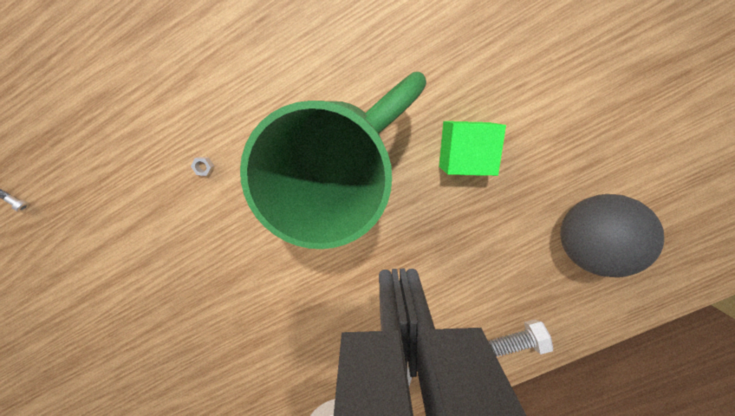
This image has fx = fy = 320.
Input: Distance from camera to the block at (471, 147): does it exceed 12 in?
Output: nope
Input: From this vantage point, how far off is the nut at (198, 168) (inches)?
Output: roughly 9.7 in
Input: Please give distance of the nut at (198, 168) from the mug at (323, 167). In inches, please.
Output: roughly 3.8 in
